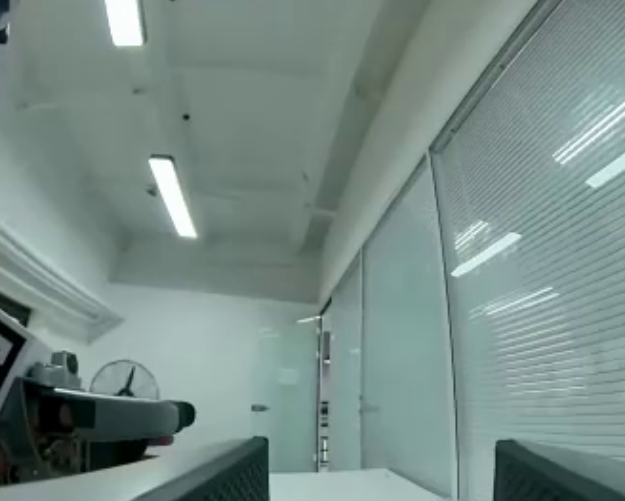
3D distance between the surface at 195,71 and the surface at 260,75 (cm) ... 52
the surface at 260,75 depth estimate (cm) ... 220
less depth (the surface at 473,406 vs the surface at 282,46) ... surface at 473,406
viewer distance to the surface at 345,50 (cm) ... 177
